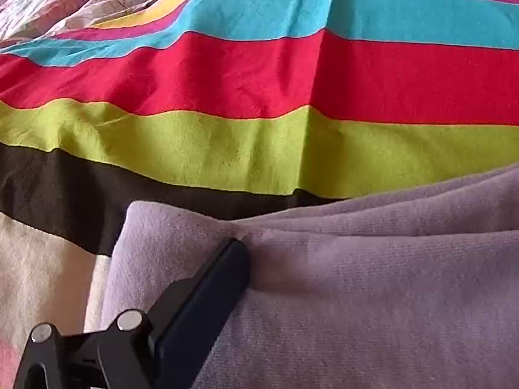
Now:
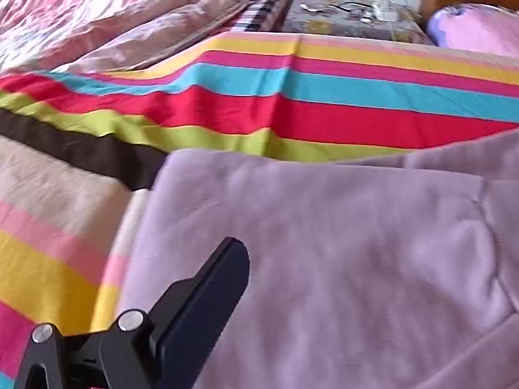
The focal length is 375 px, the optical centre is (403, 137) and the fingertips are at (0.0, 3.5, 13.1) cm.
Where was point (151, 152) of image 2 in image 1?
[114, 176]
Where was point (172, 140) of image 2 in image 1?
[149, 143]
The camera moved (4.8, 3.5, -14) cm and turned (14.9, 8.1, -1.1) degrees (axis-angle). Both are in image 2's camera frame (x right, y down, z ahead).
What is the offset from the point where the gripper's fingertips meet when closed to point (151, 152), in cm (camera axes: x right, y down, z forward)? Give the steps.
Match in image 1: (114, 176)
Lens distortion: large, but it has little effect on this depth
Without the rotation = (114, 176) rotated by (-14.9, -8.1, 1.1) degrees = (-9, 286)
Shift in x = -9 - 151 = -160 px
Pixels from centre = -9 - 403 = -412 px
Depth = (focal length × move right - pixels from centre × move ahead) / shift = (375 × 4.8 - (-412) × (-14)) / (-160) = (1800 - 5768) / (-160) = -3968 / (-160) = 24.8 cm
Right of the camera ≈ -20.0 cm
Down from the camera ≈ 1.2 cm
From the fingertips = (right, down, depth) - fingertips = (-20.0, 1.2, 24.8) - (0.0, 3.5, 13.1) = (-20.0, -2.3, 11.7) cm
Would closing now pinch that exact spot? no
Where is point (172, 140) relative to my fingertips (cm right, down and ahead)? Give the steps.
Match in image 1: (149, 143)
Lens distortion: large, but it has little effect on this depth
Without the rotation = (149, 143) rotated by (-14.9, -8.1, 1.1) degrees = (49, 244)
Shift in x = 49 - 172 = -123 px
Pixels from centre = 49 - 403 = -354 px
Depth = (focal length × move right - pixels from centre × move ahead) / shift = (375 × 4.8 - (-354) × (-14)) / (-123) = (1800 - 4956) / (-123) = -3156 / (-123) = 25.7 cm
Right of the camera ≈ -18.3 cm
Down from the camera ≈ 0.2 cm
From the fingertips = (right, down, depth) - fingertips = (-18.3, 0.2, 25.7) - (0.0, 3.5, 13.1) = (-18.3, -3.3, 12.6) cm
Would closing now pinch that exact spot? no
